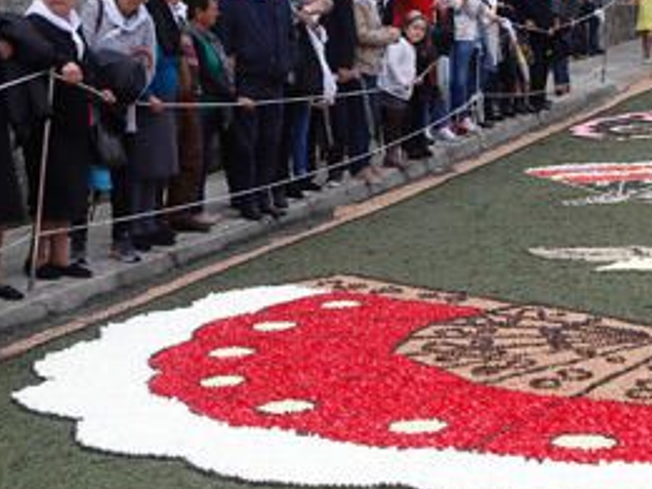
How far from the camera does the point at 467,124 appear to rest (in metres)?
15.7

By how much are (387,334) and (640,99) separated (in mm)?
12804

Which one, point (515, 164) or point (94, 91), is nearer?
point (94, 91)

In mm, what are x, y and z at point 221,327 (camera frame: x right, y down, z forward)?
(-493, 392, 7981)

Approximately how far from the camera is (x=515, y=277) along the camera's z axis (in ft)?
29.4

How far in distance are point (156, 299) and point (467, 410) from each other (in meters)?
3.05

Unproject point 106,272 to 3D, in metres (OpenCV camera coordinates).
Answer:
(-1.22, 0.15, 9.33)

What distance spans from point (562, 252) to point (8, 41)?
3329mm

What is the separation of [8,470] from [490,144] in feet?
34.2

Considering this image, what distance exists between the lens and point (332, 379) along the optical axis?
6.77m

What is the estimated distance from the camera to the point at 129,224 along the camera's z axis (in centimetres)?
995

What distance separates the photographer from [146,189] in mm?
10142

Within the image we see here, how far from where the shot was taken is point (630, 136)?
16.0 meters

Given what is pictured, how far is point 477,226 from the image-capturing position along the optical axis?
10.8 metres

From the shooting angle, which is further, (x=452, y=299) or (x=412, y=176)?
(x=412, y=176)

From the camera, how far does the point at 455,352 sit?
23.5 ft

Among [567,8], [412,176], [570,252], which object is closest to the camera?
[570,252]

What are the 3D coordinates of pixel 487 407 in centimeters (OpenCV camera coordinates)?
(59, 60, 622)

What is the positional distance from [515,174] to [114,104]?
4.95 m

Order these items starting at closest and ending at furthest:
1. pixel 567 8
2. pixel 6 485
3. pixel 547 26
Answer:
pixel 6 485
pixel 547 26
pixel 567 8

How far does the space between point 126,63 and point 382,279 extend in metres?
1.89

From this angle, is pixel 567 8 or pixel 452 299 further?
pixel 567 8

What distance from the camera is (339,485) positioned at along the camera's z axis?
5.37m
